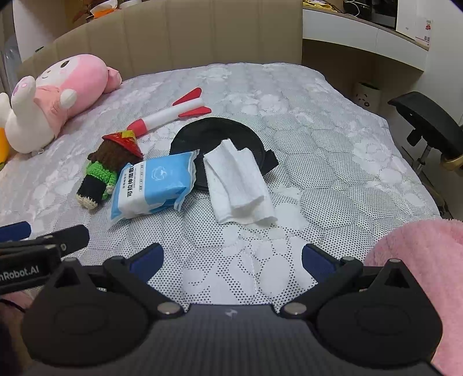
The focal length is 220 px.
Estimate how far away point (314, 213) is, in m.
0.24
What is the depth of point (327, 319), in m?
0.05
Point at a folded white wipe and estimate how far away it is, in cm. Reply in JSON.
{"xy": [240, 185], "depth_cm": 23.4}
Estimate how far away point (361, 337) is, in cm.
3.9
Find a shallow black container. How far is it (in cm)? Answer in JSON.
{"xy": [220, 133], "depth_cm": 27.4}
